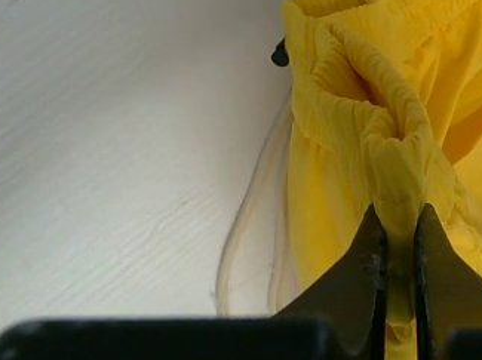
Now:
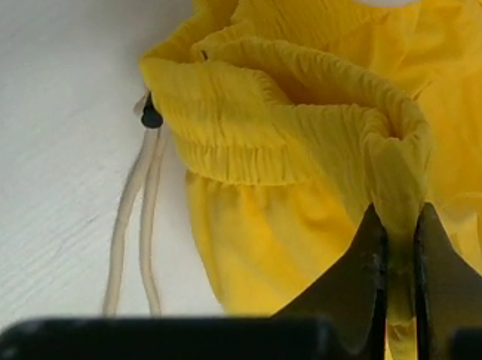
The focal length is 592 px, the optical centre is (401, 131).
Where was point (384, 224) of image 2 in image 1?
on the gripper
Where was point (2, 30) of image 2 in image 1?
[113, 13]
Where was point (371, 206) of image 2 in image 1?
on the gripper
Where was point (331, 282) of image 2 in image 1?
on the gripper
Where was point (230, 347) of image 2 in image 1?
on the gripper
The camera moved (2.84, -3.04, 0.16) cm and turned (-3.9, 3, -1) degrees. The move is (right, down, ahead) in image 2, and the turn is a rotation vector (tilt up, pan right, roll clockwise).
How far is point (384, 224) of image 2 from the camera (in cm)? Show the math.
Same point in image 1: it moves with the camera, so can't triangulate
Depth by eye ~ 12.7 cm
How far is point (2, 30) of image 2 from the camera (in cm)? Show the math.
Same point in image 1: (113, 13)
Lens distortion: small
With the camera's turn undone = (113, 13) rotated by (3.9, -3, 1) degrees = (71, -39)
Shift in x = 71 - 2 = 69 px
Pixels from centre = 71 - 401 = -330 px
Depth = (focal length * move right - pixels from centre * move ahead) / shift = (592 * 2.84 - (-330) * 0.16) / 69 = (1681.28 - (-52.8)) / 69 = 1734.08 / 69 = 25.1 cm
